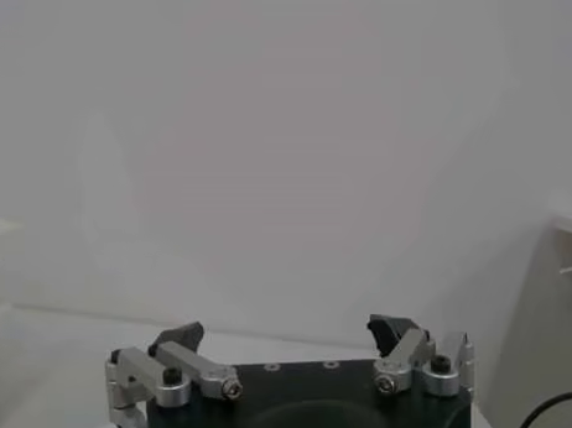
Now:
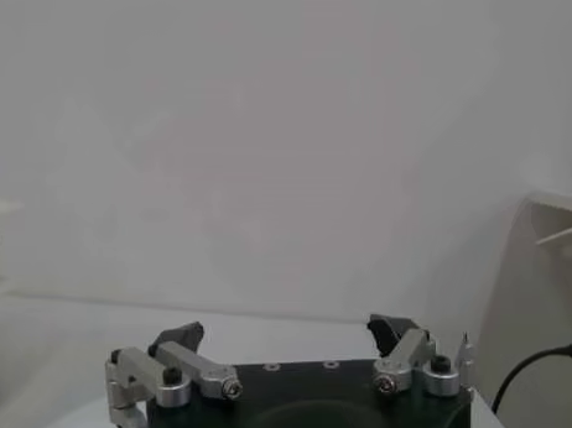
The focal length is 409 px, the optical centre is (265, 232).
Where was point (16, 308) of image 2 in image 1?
[18, 321]
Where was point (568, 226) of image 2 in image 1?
out of view
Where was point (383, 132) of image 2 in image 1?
[399, 152]
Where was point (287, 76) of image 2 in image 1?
[302, 92]
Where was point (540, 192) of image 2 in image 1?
[565, 219]
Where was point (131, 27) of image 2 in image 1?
[144, 40]
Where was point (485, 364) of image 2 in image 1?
[503, 397]
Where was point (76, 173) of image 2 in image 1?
[83, 186]
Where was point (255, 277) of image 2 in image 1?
[263, 297]
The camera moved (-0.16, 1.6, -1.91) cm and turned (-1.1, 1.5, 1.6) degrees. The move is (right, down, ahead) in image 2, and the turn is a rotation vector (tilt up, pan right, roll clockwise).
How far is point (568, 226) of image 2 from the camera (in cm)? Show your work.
In image 1: out of view, so can't triangulate
Depth by eye ≈ 49.7 cm
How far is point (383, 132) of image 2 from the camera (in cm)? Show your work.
In image 1: (399, 152)
Lens distortion: small
With the camera's turn undone = (399, 152) rotated by (1.1, -1.5, -1.6) degrees = (385, 141)
Shift in y = 141 - 132 = 9 px, too small to triangulate
Depth by eye ≈ 54.7 cm
